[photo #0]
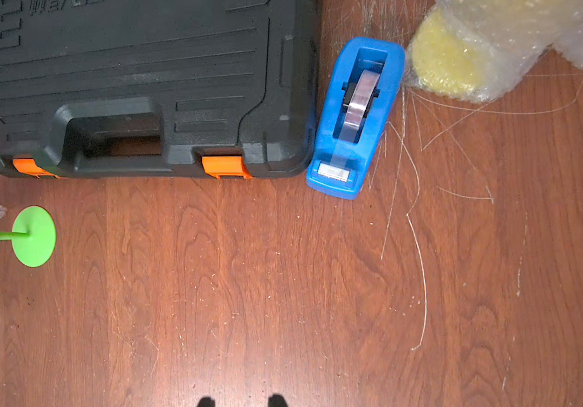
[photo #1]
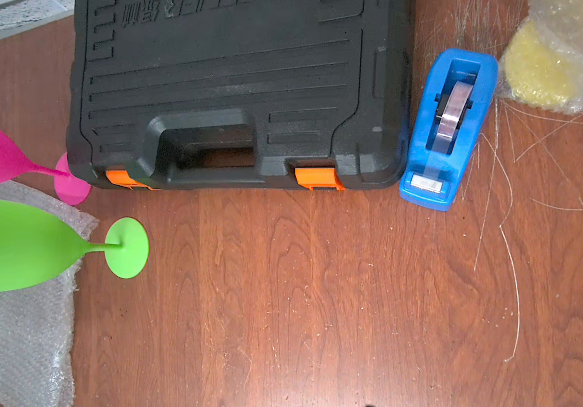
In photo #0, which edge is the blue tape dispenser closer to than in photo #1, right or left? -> Left
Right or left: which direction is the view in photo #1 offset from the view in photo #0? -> Left
